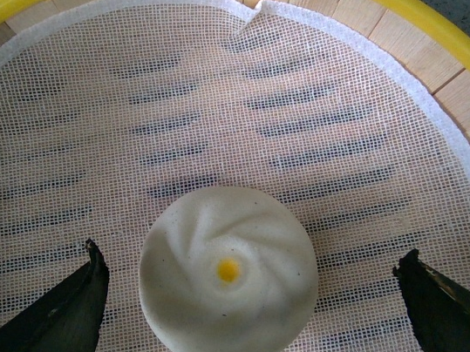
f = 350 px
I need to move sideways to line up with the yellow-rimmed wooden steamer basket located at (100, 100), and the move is 5.5 cm to the left.
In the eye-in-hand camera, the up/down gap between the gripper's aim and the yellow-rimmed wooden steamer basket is 3.4 cm up.
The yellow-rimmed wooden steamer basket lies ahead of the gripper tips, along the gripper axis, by 5.9 cm.
